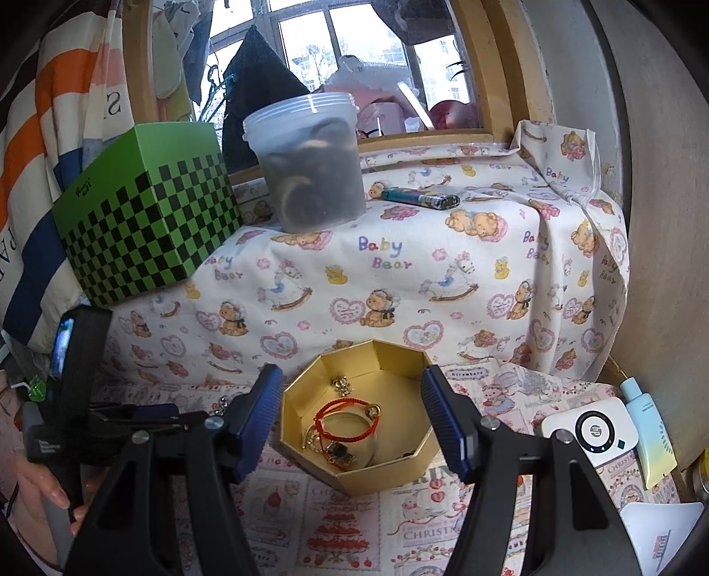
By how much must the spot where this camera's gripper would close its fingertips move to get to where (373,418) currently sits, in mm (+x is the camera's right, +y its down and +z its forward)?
(16, 60, 74)

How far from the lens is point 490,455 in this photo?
0.193 ft

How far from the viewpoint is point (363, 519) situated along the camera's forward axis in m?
0.135

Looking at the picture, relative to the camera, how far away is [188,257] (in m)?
0.189

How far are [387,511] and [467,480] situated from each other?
0.116 m

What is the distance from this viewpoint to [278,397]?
10.4cm

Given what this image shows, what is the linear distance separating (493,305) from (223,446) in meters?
0.214

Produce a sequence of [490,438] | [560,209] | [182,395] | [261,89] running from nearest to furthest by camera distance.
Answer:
[490,438], [560,209], [182,395], [261,89]

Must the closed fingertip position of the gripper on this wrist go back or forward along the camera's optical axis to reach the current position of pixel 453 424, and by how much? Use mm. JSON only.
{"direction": "back", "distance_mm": 54}

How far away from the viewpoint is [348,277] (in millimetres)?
206

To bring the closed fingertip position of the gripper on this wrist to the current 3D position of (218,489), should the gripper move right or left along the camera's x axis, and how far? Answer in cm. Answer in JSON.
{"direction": "left", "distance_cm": 3.3}

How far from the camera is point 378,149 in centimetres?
28.7

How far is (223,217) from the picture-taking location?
25.0 centimetres

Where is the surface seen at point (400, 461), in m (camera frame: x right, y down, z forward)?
(0.028, 0.093, 0.135)

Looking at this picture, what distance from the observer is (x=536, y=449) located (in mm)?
61

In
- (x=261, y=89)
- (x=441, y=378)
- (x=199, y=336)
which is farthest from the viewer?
(x=261, y=89)

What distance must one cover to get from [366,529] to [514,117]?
45.2 centimetres

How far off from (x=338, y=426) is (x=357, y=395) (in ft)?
0.118

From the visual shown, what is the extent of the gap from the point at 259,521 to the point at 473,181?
0.366m

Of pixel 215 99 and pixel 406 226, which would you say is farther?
pixel 215 99

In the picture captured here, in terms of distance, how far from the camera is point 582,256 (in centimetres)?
17.7

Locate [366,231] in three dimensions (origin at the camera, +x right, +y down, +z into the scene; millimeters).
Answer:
(10, -47, 188)

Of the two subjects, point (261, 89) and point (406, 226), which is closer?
point (406, 226)

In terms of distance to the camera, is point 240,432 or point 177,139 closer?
point 240,432

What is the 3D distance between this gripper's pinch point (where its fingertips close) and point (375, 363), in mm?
124

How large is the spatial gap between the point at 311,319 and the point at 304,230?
7.4 cm

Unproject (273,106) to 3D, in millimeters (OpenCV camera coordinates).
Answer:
(-57, -138, 153)
